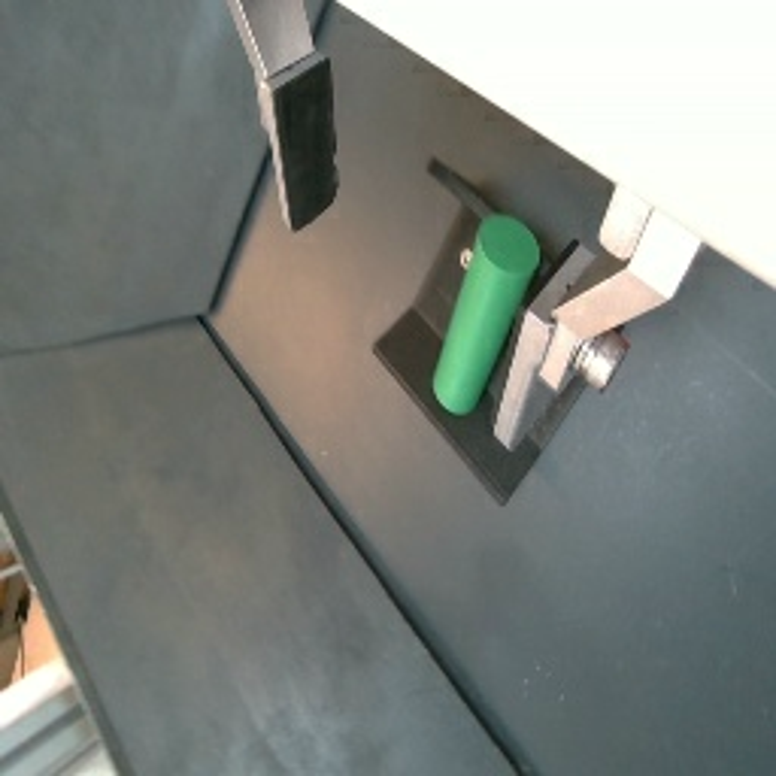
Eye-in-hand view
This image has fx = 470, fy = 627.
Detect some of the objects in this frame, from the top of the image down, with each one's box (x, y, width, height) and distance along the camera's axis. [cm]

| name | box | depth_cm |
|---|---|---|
| black plastic holder | [376, 164, 209, 339] | 33.3 |
| green cylinder | [433, 215, 107, 200] | 23.2 |

